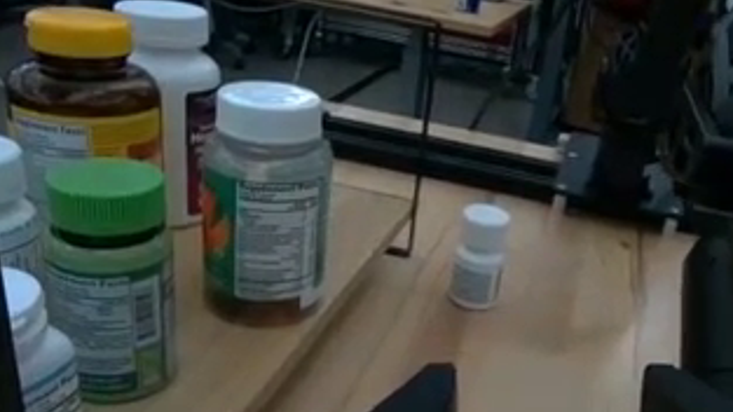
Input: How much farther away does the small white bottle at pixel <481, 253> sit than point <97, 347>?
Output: roughly 18.4 cm
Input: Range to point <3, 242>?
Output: roughly 34.7 cm
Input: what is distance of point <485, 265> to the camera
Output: roughly 52.1 cm
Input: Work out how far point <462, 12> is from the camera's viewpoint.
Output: roughly 244.1 cm
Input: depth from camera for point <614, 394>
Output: roughly 45.3 cm
